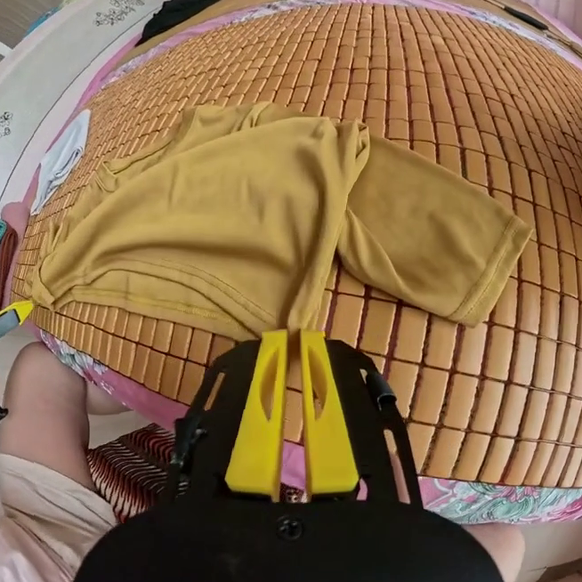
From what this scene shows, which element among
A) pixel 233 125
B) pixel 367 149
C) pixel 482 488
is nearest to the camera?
pixel 482 488

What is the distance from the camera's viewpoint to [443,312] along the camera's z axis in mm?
161

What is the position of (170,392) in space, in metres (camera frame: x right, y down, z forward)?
(-0.116, 0.092, 0.208)

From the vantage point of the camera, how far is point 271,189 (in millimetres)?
205

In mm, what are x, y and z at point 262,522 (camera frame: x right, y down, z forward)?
(-6, 48, 37)

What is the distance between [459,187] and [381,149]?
7.8 centimetres

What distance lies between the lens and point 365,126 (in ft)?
0.72

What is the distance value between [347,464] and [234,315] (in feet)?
0.52

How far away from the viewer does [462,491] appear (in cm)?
12.7

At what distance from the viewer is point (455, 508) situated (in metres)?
0.13

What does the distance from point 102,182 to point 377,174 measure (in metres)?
0.40

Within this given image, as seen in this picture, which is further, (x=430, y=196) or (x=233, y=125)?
(x=233, y=125)

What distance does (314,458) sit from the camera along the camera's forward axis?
5.8cm

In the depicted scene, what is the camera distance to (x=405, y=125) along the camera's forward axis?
8.28 inches

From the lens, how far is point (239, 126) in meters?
0.26

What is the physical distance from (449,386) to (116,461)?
1.508 feet

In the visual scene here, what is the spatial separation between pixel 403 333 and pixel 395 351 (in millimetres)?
14

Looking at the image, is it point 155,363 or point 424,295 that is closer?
point 424,295

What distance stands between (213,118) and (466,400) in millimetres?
405

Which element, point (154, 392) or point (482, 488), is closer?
point (482, 488)

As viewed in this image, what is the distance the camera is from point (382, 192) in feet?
0.65

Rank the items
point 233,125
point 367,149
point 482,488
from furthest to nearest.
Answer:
point 233,125
point 367,149
point 482,488

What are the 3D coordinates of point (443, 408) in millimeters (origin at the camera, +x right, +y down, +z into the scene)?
(111, 80, 146)
